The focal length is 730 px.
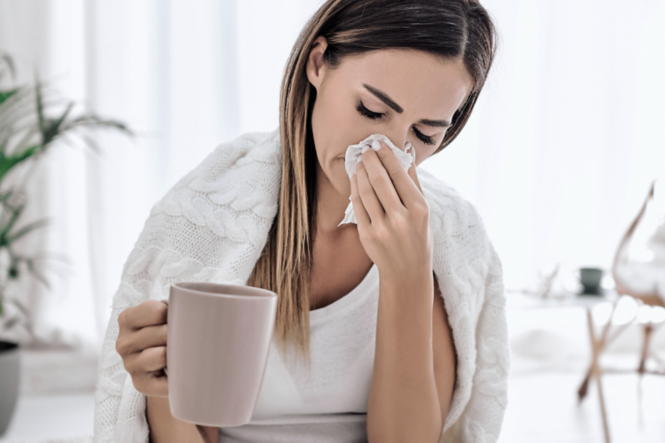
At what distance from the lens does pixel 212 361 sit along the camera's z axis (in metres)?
0.54

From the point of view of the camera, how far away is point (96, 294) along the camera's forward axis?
116 inches

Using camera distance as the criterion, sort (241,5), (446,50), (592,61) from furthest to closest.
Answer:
(592,61) → (241,5) → (446,50)

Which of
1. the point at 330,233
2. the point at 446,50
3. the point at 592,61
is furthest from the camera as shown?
the point at 592,61

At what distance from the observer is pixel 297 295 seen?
1039mm

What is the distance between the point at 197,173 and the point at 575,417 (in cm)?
227

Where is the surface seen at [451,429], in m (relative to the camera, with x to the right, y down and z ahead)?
(0.18, 0.31, 1.09)

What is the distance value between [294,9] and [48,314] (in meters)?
1.63

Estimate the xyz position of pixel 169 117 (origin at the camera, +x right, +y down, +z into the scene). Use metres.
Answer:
(-0.67, -0.43, 3.01)

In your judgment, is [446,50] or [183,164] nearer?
[446,50]

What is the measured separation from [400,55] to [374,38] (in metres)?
0.04

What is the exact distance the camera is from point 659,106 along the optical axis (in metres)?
3.71

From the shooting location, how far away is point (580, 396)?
297 centimetres

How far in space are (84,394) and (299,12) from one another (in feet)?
5.96

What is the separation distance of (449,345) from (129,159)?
2.20 metres

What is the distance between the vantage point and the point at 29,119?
2.79 meters

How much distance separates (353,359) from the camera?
3.42 ft

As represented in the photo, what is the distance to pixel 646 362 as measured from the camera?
3.65m

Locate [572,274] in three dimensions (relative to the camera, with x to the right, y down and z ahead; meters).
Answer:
(1.19, 0.26, 3.61)

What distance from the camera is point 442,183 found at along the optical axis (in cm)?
121

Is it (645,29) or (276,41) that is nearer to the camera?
(276,41)

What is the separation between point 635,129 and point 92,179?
2.63 m

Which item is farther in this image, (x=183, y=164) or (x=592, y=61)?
(x=592, y=61)
